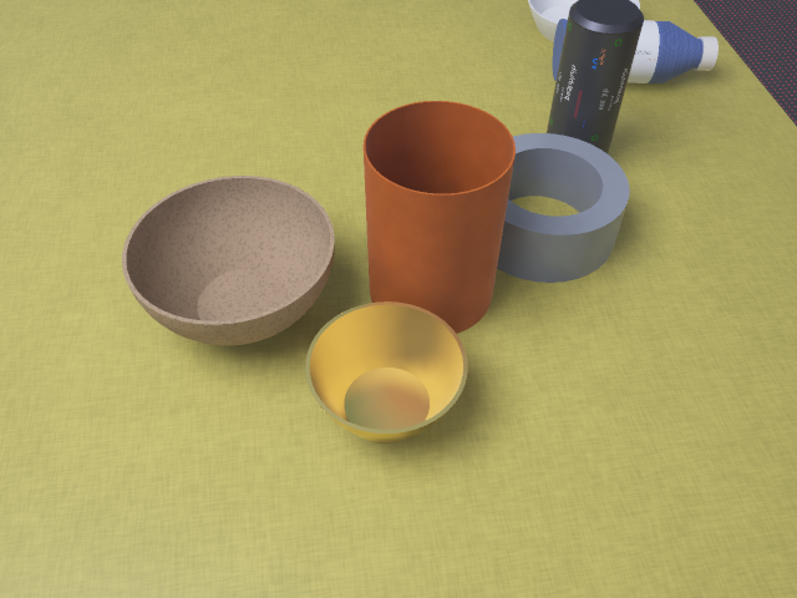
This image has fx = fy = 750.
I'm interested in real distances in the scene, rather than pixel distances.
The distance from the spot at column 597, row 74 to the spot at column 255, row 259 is 11.1 inches.
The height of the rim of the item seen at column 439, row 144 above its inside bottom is 4.9 inches.
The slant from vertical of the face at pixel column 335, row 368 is 25°.
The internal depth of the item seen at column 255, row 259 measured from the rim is 2.2 inches.
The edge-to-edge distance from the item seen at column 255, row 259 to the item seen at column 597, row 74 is 8.4 inches.
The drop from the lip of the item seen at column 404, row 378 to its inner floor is 1.6 inches.
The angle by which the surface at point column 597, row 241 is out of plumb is 0°.
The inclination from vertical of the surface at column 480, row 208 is 0°.
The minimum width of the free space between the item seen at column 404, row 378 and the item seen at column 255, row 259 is 0.7 inches.
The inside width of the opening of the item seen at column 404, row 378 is 3.6 inches.
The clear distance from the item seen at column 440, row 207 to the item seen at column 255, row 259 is 0.8 inches.
